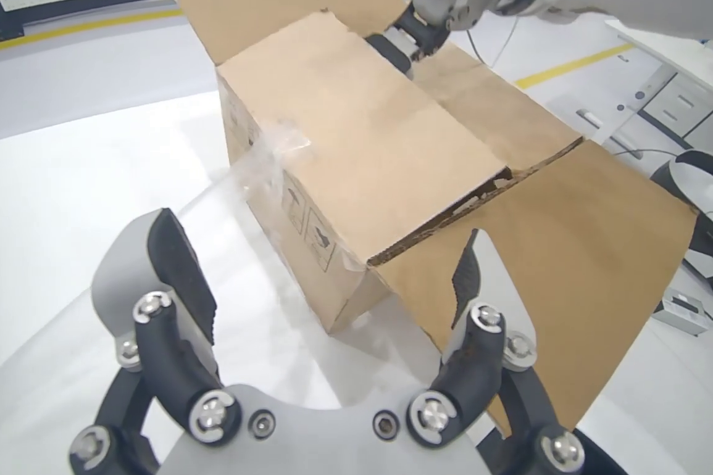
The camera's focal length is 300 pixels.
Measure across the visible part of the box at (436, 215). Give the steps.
True size ~ 40.7 cm
Edge pixels: (205, 47), (624, 353)
Size in the image = sqrt((624 - 205)**2 + (353 - 47)**2) = 519 px
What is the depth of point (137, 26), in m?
1.750
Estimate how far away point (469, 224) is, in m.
0.206
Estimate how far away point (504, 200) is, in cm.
22.3
